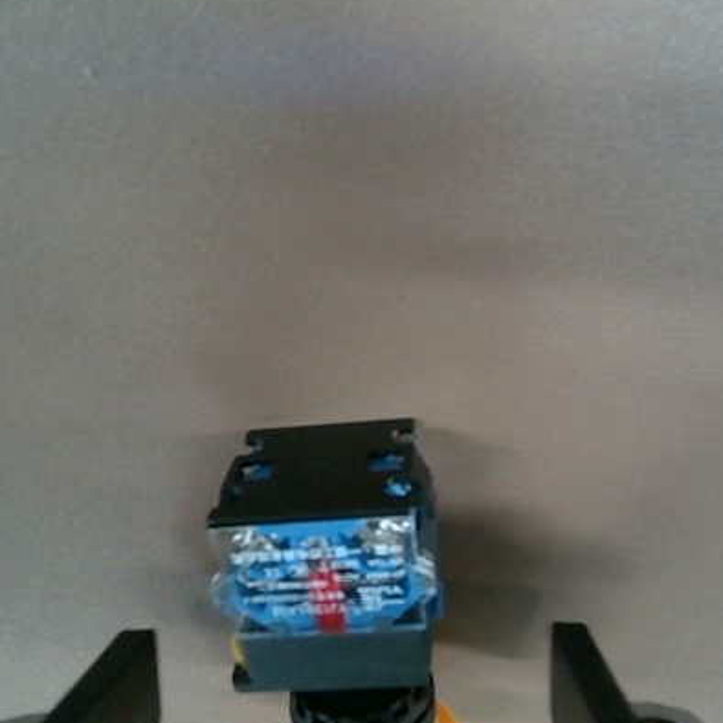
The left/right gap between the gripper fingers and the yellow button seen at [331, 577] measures 0.1 cm left.
